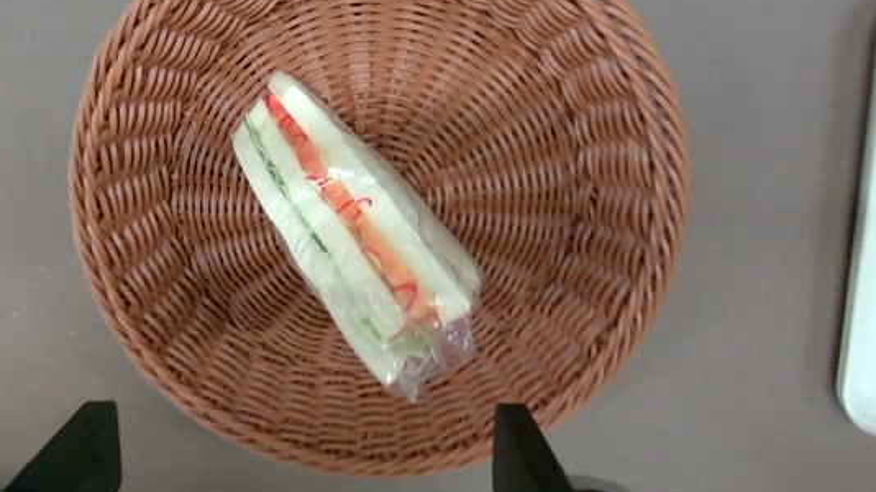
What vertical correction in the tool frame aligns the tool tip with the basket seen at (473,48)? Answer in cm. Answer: Shift 10.5 centimeters up.
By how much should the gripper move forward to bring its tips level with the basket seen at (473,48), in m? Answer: Roughly 0.173 meters.
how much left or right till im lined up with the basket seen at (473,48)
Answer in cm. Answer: 7.0 centimeters to the right, approximately.
